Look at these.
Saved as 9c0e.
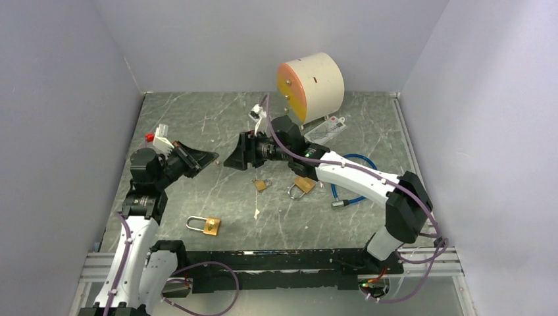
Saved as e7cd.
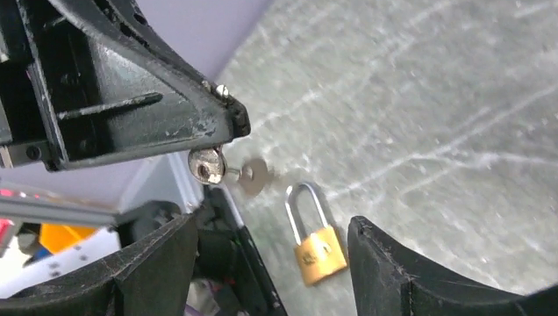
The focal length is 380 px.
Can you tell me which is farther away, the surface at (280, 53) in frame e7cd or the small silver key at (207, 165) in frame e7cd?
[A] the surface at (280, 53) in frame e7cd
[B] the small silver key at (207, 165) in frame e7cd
[A] the surface at (280, 53) in frame e7cd
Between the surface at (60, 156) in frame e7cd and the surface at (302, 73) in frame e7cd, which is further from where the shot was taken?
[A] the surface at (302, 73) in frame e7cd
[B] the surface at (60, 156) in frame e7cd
[A] the surface at (302, 73) in frame e7cd
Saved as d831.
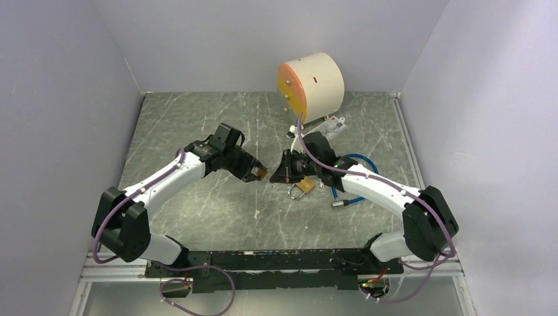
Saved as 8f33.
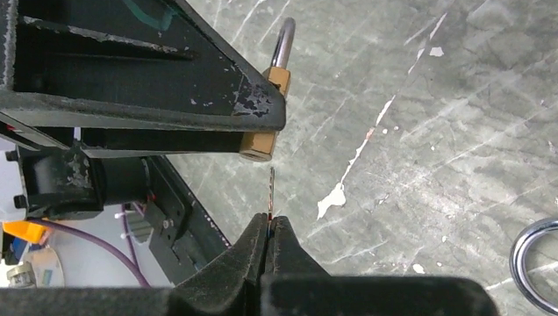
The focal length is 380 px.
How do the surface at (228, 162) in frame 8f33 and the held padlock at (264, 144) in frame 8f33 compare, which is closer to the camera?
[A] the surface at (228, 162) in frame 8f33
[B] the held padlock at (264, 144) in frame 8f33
[B] the held padlock at (264, 144) in frame 8f33
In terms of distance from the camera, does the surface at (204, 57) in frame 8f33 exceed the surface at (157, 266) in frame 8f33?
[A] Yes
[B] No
[B] No
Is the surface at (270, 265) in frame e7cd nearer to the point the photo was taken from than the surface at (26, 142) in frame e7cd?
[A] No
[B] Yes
[A] No
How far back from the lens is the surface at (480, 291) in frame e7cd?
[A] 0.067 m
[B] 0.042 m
[A] 0.067 m
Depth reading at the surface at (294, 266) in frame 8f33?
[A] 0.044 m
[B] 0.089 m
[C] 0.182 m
[B] 0.089 m
